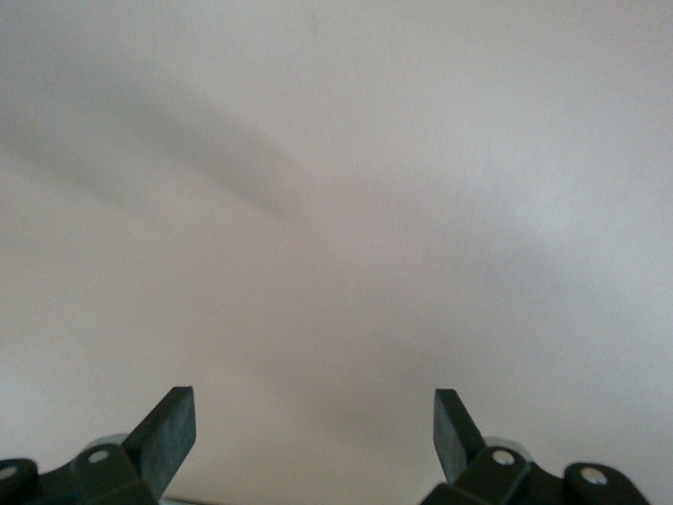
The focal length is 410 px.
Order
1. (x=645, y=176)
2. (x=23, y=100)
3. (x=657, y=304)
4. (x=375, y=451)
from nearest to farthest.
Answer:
1. (x=23, y=100)
2. (x=645, y=176)
3. (x=657, y=304)
4. (x=375, y=451)

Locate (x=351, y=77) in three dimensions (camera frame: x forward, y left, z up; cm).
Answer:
(26.1, -0.8, 11.6)

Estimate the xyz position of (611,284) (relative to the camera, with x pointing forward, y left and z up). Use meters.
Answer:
(0.328, -0.220, -0.022)

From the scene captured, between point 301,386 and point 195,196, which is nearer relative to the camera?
point 195,196

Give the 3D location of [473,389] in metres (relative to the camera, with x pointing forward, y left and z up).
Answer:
(0.371, -0.122, -0.121)

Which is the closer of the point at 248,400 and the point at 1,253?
the point at 1,253

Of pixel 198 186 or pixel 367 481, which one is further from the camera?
pixel 367 481

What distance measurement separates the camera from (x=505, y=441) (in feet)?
1.30

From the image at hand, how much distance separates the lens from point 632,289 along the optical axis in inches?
13.00

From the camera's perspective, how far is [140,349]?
34.4 centimetres

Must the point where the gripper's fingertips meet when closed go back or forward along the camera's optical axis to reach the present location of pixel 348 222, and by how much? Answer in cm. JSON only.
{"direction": "forward", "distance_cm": 13.8}

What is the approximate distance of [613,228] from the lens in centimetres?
30.8

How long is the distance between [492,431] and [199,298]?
302 mm

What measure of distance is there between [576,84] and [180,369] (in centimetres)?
37.3

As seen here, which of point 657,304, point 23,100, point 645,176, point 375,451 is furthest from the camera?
point 375,451

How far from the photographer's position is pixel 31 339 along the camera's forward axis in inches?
13.24

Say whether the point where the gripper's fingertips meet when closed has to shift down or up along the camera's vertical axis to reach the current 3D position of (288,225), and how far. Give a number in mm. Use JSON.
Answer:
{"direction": "up", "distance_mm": 85}

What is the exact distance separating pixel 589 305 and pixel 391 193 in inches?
7.69

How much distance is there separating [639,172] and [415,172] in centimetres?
16.2

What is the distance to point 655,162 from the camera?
11.31 inches

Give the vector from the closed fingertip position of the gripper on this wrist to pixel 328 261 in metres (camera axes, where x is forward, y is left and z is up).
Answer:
(0.150, -0.002, 0.059)

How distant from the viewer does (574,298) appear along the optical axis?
0.33m

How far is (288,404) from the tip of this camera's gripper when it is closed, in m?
0.22

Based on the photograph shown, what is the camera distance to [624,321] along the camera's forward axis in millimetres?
343

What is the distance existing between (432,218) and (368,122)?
0.08 metres

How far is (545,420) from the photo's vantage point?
0.39 m

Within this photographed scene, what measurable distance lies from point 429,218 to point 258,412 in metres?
0.24
